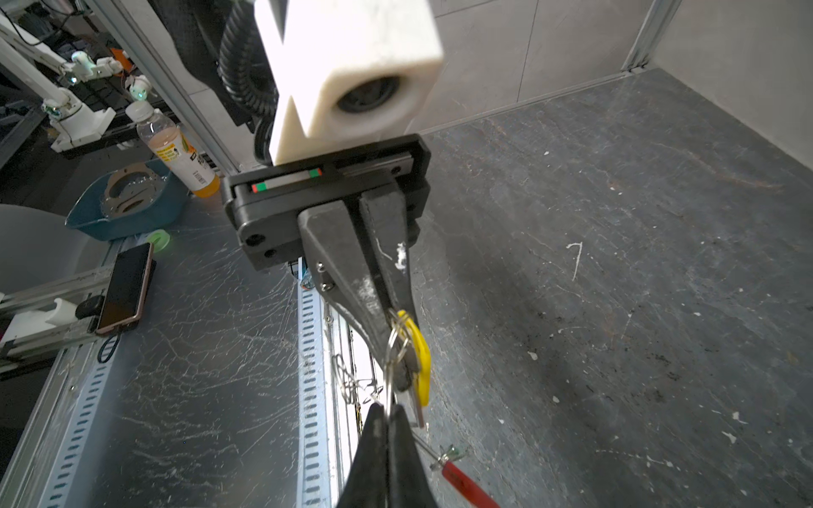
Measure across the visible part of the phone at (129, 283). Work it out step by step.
Physical span ≈ 16.3 cm
Opposite edges: (117, 329), (140, 245)
Apparent span = √((140 - 117)² + (329 - 245)²) = 87 px
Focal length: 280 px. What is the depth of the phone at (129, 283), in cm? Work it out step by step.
Distance from the camera = focal length · physical span / apparent span = 280 · 16.3 / 87 = 52.5 cm
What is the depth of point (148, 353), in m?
0.48
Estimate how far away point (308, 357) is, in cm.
43.4
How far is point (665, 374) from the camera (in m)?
0.35
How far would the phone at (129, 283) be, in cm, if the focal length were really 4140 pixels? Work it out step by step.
Distance from the camera = focal length · physical span / apparent span = 4140 · 16.3 / 87 = 775.7 cm
